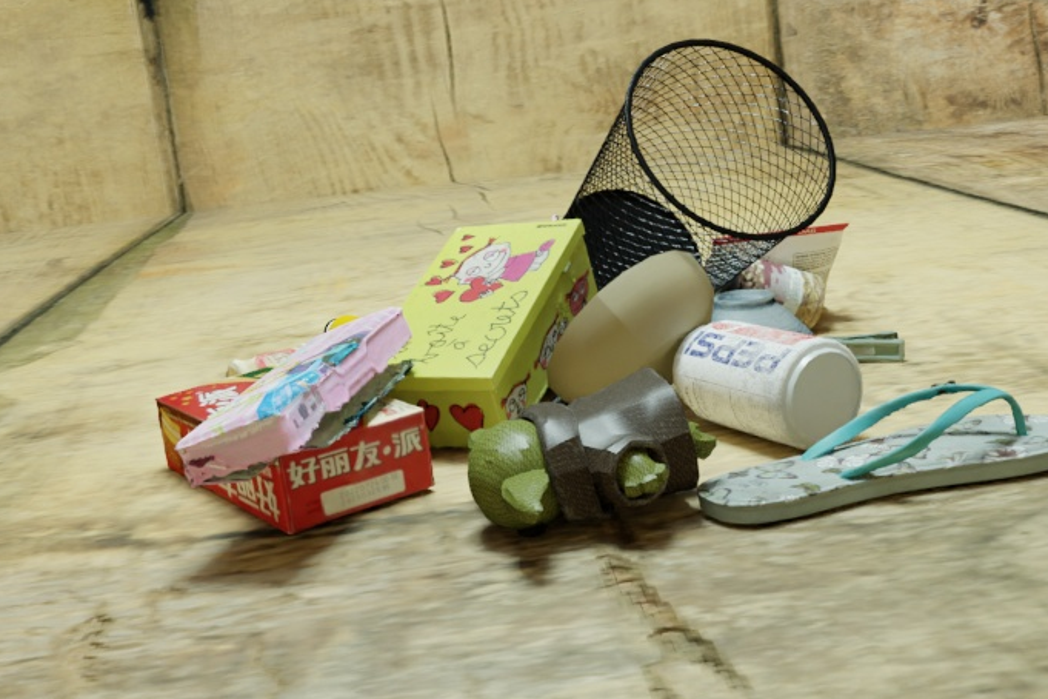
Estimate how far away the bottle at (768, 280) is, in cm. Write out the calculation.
Opposite edges: (717, 295), (822, 311)
Physical span ≈ 9.9 cm
Span in the image = √((822 − 717)² + (311 − 295)²) = 106 px
Focal length ≈ 1410 px
Depth = focal length × physical span ÷ span in the image = 1410 × 9.9 ÷ 106 = 131.7 cm
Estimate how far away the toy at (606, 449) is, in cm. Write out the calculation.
Opposite edges: (479, 510), (712, 436)
Physical span ≈ 15.2 cm
Span in the image = √((712 − 479)² + (510 − 436)²) = 244 px
Depth = focal length × physical span ÷ span in the image = 1410 × 15.2 ÷ 244 = 87.8 cm
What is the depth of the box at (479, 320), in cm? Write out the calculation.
Opposite edges: (535, 222), (433, 447)
Physical span ≈ 19.7 cm
Span in the image = √((535 − 433)² + (447 − 222)²) = 247 px
Depth = focal length × physical span ÷ span in the image = 1410 × 19.7 ÷ 247 = 112.5 cm
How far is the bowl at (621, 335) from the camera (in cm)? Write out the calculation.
Opposite edges: (697, 260), (565, 401)
Physical span ≈ 14.9 cm
Span in the image = √((697 − 565)² + (401 − 260)²) = 193 px
Depth = focal length × physical span ÷ span in the image = 1410 × 14.9 ÷ 193 = 108.9 cm
